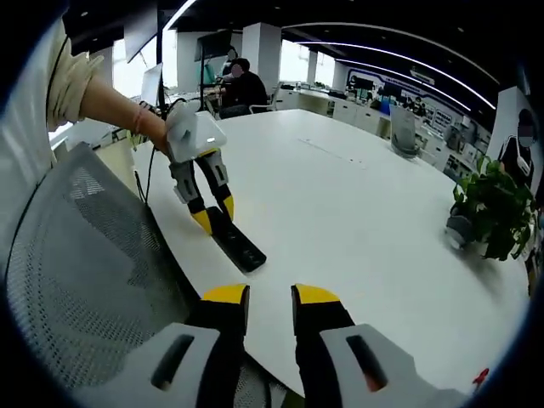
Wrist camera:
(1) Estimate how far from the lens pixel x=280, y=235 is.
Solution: 0.314 metres
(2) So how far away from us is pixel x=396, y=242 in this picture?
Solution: 0.305 metres
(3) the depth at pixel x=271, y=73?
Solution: 3.794 metres
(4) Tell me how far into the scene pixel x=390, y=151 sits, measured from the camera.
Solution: 0.737 metres
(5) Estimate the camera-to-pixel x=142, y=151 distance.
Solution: 0.586 metres
